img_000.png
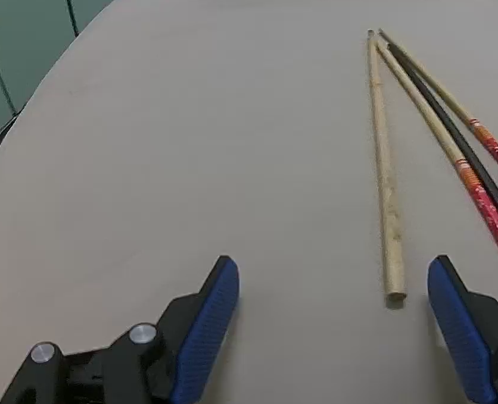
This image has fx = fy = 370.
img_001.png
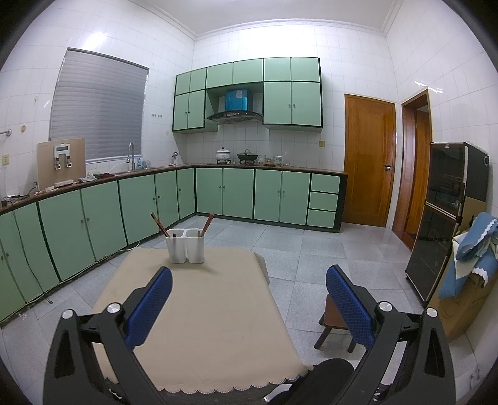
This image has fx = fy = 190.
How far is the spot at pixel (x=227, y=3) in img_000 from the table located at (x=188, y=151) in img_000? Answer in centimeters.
26.6 centimeters.
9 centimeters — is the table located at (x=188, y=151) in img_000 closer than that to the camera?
No.
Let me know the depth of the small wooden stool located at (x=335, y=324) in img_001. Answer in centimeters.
71.9 centimeters.
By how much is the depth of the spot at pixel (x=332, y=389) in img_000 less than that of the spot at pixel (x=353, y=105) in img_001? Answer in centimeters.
219.2 centimeters.
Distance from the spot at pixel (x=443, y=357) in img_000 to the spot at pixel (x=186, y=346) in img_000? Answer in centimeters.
8.5 centimeters.
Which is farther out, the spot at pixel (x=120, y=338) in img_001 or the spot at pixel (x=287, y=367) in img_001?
The spot at pixel (x=287, y=367) in img_001.
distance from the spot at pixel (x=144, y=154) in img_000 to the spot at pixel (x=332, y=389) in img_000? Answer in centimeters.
15.1 centimeters.
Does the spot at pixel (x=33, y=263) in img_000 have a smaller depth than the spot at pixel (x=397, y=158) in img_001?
Yes.
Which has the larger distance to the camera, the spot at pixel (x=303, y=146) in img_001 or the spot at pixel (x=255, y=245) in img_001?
The spot at pixel (x=303, y=146) in img_001.
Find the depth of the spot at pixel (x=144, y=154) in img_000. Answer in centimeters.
19.8 centimeters.
